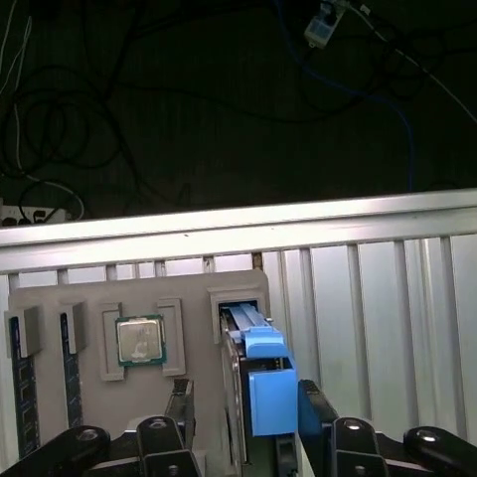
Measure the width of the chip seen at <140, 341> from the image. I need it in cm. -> 3.6 centimetres
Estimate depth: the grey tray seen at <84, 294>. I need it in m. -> 0.312 metres
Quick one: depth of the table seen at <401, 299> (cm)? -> 32.8 centimetres
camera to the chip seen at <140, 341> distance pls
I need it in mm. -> 300 millimetres
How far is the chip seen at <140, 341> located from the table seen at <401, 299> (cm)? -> 21.7 centimetres
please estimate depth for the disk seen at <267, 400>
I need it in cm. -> 16.3 centimetres
